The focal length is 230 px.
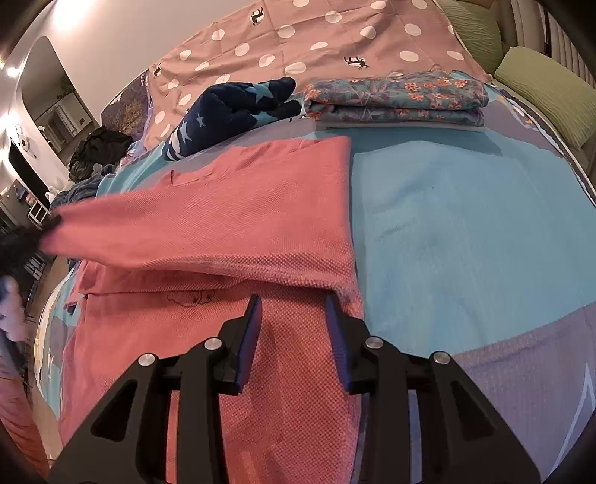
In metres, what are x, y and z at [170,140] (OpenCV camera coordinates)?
(-0.307, -0.249, 0.464)

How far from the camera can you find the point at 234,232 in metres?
0.164

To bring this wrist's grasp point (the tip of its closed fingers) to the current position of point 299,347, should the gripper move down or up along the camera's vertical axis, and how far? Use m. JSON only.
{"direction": "down", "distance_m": 0.020}

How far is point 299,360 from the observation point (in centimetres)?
11.0

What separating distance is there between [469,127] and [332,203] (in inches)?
8.39

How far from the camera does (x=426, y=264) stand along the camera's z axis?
12.5 centimetres

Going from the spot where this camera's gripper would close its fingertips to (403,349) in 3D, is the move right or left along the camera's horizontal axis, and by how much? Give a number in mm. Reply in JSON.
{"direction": "right", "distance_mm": 56}

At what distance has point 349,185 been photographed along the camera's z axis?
18.5cm

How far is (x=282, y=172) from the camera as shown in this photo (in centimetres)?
20.0

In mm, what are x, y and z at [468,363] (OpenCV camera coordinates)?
(91, 64, 83)

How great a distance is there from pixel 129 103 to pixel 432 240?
1508 millimetres

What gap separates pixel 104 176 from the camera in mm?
751

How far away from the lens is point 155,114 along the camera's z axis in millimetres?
855

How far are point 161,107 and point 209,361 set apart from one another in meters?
1.220

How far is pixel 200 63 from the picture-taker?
743 millimetres

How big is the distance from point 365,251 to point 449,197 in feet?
0.275

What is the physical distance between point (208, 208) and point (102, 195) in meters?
0.862

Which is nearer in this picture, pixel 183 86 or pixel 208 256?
pixel 208 256

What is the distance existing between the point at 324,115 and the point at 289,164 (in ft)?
0.226

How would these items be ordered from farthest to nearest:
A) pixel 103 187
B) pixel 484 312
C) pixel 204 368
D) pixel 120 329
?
pixel 103 187 → pixel 120 329 → pixel 484 312 → pixel 204 368

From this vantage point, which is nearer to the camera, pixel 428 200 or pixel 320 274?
pixel 320 274

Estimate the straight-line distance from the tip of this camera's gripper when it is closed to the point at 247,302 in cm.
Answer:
3.5

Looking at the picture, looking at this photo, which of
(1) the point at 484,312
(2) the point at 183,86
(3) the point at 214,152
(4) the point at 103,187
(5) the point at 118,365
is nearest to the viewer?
(1) the point at 484,312

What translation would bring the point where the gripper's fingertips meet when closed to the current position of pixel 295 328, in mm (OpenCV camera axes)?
(-1, 11, -8)

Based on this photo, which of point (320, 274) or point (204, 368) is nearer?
point (204, 368)

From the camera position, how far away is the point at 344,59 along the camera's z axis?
1.874 feet

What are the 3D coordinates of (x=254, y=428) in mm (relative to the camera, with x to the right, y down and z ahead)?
(-22, 100, 91)
